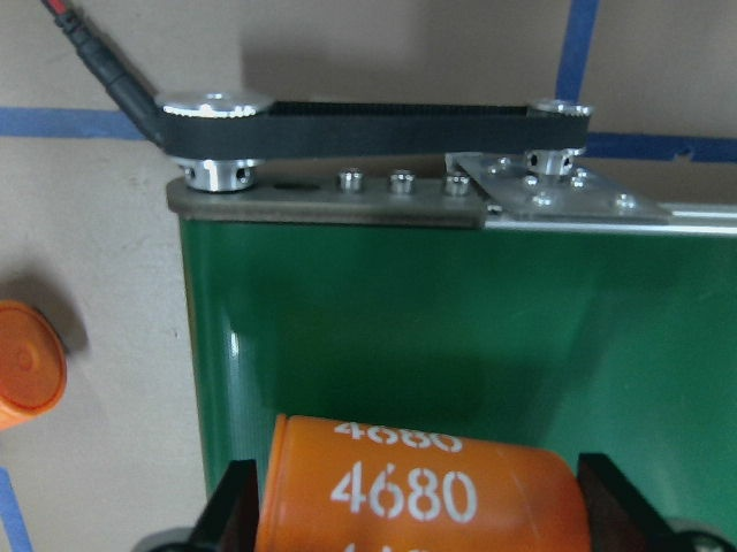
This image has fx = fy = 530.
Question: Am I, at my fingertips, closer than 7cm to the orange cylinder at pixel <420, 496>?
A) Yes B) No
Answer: A

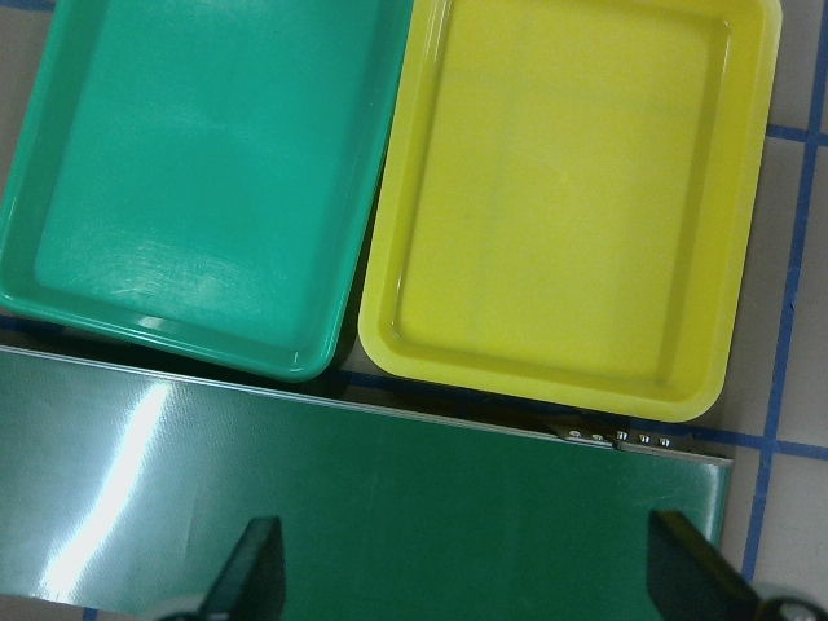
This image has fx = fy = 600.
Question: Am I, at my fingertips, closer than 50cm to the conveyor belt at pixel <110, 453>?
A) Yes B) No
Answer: A

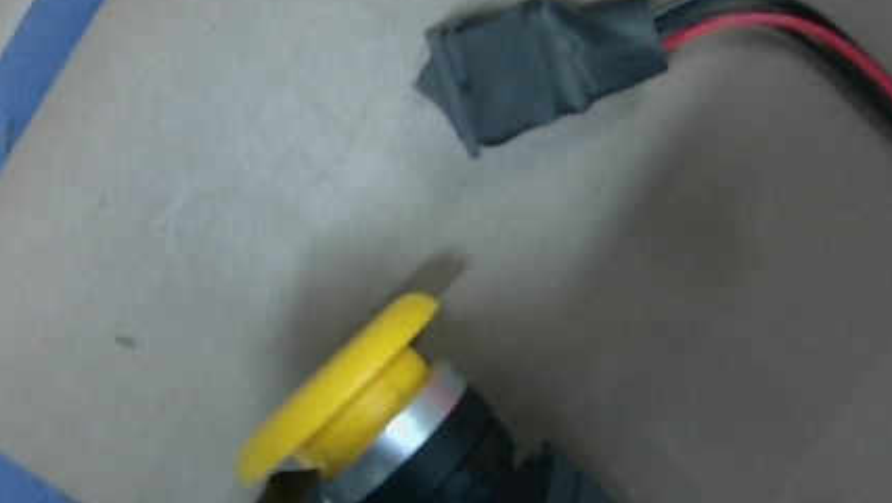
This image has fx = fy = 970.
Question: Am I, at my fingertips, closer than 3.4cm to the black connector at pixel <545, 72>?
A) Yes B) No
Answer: B

